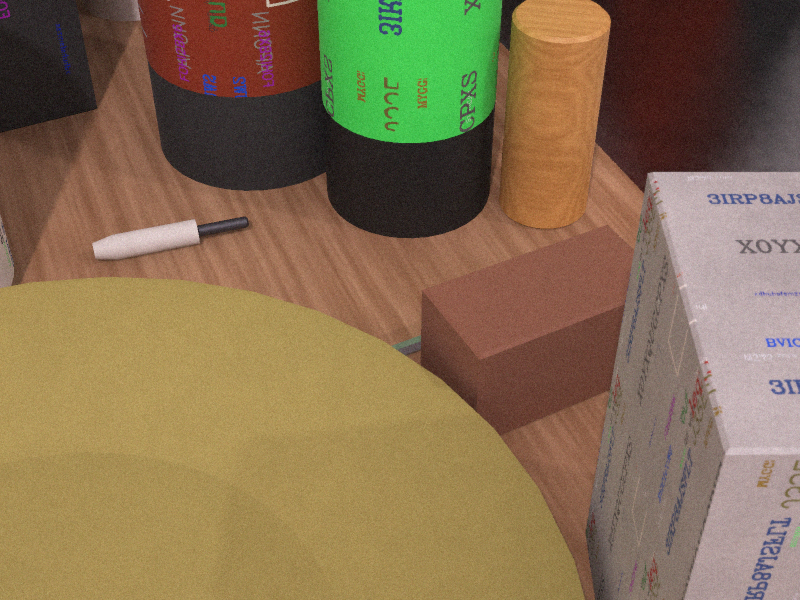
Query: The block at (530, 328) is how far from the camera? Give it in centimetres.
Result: 32.3
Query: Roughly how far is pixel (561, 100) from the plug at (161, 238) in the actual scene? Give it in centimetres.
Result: 14.2
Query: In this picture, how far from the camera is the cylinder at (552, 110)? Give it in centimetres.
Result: 38.1
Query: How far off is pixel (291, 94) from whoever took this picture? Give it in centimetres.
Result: 41.0
